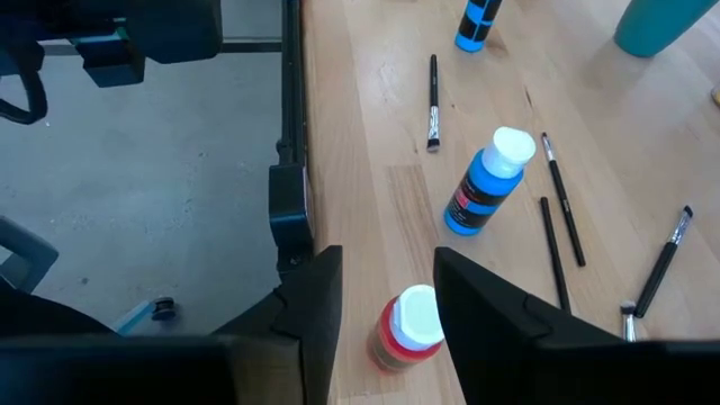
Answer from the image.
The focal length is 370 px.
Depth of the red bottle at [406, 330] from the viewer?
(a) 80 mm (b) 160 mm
b
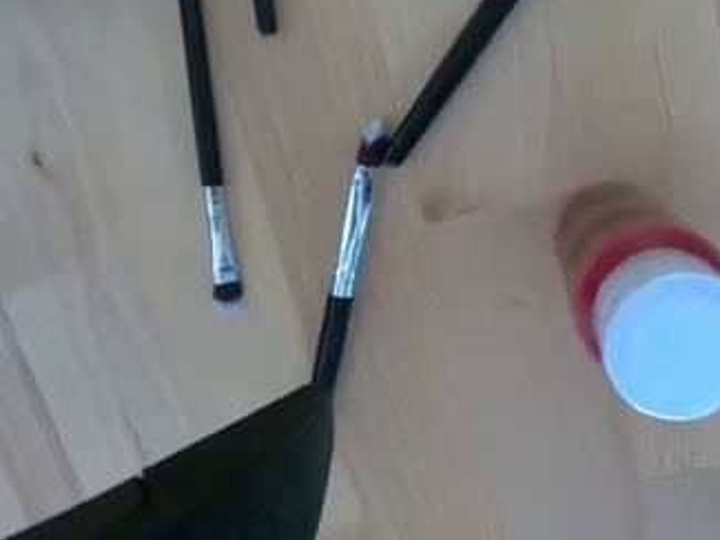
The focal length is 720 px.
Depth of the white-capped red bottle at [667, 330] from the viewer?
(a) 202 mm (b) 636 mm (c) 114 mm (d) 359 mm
c
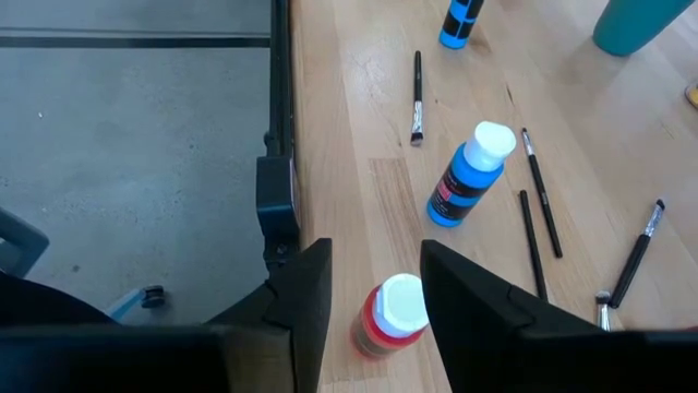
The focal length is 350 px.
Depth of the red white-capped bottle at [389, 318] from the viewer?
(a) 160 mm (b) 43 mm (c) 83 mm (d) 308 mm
a
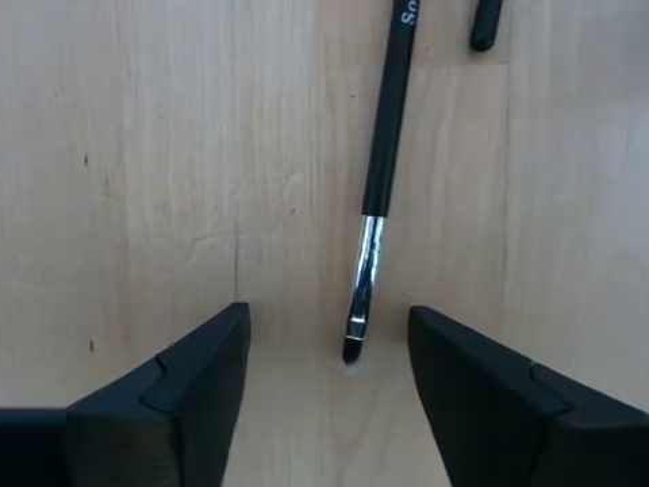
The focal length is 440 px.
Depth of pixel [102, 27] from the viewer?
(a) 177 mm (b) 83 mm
b
